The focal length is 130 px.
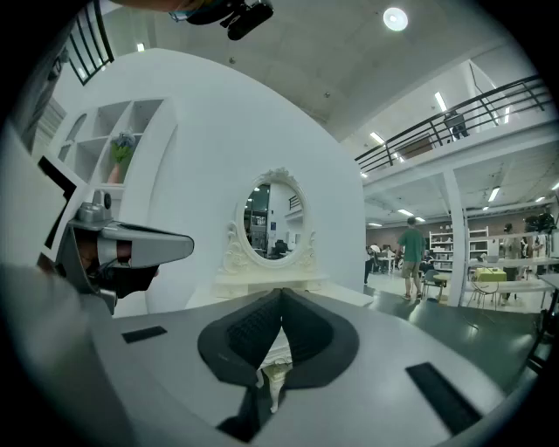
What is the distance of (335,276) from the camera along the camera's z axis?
701mm

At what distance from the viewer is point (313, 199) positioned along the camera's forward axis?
65.8cm

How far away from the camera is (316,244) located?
658 millimetres

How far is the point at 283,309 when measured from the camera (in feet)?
0.321

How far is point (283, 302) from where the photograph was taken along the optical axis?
98 millimetres

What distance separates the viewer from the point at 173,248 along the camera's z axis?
108mm

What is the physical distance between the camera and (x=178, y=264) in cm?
34.6

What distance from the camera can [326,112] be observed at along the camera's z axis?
2.699 metres

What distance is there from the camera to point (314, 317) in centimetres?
6.9
